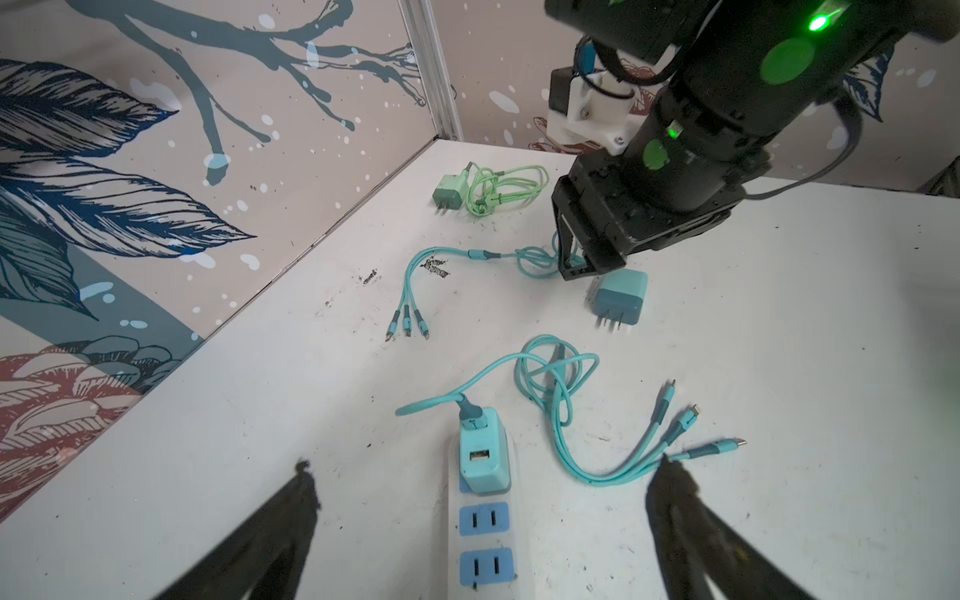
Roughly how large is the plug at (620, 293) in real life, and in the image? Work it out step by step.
True size ≈ 4.9 cm
Endpoints: (613, 319), (627, 269)
Apparent size = √((627 − 613)² + (319 − 269)²) = 52 px
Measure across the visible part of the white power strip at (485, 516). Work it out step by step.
True size ≈ 5.2 cm
Endpoints: (448, 516), (524, 516)
Apparent size = 524 − 448 = 76 px
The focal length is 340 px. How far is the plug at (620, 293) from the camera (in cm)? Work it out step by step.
Depth = focal length × true size ÷ apparent size = 340 × 4.9 ÷ 52 = 32.0 cm
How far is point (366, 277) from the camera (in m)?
0.458
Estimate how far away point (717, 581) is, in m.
0.067
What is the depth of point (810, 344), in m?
0.281
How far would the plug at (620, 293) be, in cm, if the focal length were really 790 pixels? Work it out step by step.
Depth = focal length × true size ÷ apparent size = 790 × 4.9 ÷ 52 = 74.4 cm
